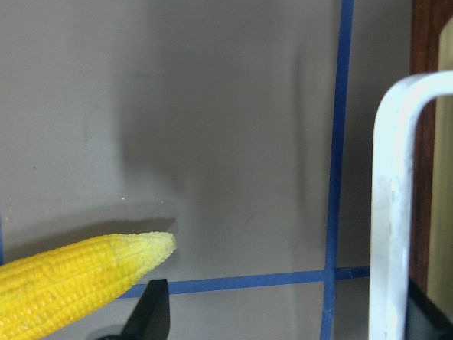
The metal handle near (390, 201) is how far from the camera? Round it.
13 cm, roughly.
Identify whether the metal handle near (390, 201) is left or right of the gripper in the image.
Right!
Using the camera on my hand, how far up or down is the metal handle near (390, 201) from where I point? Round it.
Nudge it 4 cm up.
